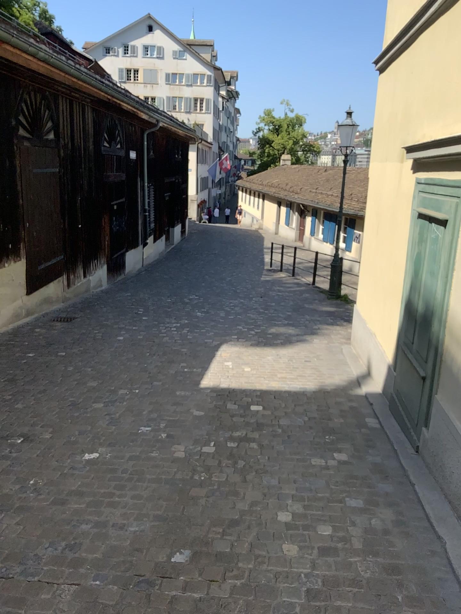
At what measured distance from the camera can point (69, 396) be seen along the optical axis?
4738mm

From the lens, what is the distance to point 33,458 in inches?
138

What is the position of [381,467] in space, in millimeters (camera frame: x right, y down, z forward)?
(986, 1067, 3369)

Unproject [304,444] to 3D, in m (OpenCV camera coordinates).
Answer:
(0.54, 1.02, 3.78)

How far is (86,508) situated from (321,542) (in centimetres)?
129

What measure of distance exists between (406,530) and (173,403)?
8.02 ft

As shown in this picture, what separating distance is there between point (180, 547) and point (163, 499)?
1.55 feet

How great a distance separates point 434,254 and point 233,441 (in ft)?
6.41

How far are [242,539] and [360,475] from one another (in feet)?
3.42

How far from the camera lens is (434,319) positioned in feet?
11.0

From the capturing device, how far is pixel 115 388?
16.3ft

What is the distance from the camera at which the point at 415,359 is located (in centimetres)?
373

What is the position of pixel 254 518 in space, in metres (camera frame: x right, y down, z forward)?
(0.12, 1.15, 2.76)

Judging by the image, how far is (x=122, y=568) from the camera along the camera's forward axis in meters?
2.33

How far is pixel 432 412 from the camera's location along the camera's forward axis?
3240 mm

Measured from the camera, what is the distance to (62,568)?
2334mm

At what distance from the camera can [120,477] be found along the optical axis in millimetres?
3213
